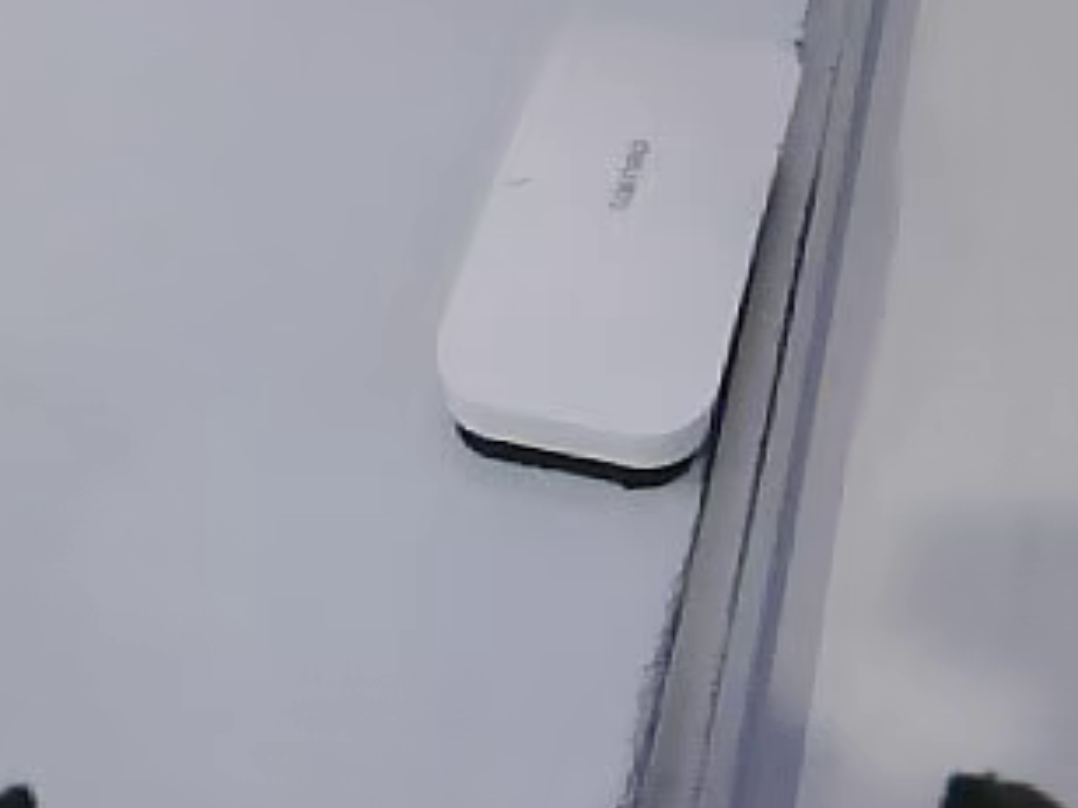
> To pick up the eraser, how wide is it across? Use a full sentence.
The real width of the eraser is roughly 2.4 inches.
